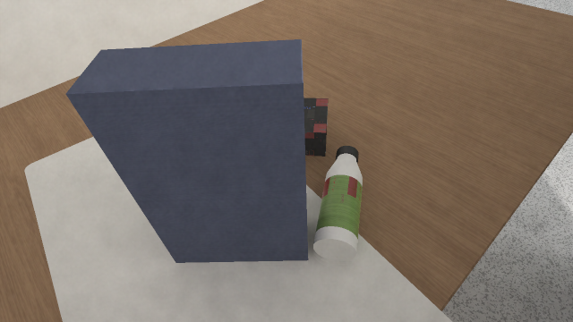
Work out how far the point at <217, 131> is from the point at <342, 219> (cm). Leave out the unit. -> 18.3
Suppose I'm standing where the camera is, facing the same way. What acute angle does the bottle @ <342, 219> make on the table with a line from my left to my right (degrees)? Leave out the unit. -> 77
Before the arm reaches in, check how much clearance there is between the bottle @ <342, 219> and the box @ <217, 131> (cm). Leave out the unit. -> 0.6
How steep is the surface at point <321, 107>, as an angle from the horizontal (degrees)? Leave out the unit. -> 0
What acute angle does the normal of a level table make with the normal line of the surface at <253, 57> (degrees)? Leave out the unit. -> 0
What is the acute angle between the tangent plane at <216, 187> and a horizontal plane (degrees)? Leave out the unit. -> 90
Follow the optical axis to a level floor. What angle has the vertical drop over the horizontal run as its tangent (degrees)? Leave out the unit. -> 46
